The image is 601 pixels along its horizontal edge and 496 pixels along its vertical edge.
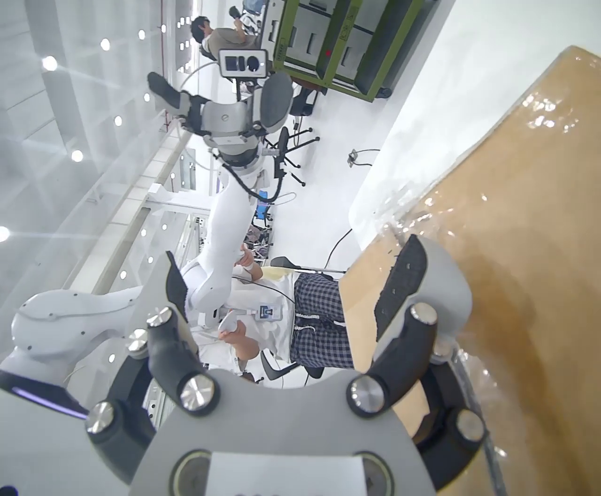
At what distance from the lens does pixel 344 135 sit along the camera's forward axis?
79.32 inches

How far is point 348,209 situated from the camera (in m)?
1.78

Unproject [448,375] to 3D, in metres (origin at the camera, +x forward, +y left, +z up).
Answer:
(0.070, -0.052, -0.045)

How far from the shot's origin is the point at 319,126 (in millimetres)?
2645

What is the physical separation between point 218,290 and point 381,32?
181.2cm

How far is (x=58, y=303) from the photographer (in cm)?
34.3

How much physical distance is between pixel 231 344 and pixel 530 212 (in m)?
0.97

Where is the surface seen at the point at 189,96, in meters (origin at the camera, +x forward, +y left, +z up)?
(0.254, 0.118, 0.168)

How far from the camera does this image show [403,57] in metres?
1.30

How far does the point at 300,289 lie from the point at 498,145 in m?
0.89

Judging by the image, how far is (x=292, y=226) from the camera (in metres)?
3.09

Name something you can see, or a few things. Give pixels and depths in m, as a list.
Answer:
- box (526, 244): 0.086 m

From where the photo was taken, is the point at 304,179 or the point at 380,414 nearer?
the point at 380,414

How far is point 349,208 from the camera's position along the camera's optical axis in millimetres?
1765

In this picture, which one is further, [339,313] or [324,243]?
[324,243]

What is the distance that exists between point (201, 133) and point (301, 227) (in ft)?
8.19

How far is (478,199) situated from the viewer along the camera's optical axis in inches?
4.27

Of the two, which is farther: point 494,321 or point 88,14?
point 88,14
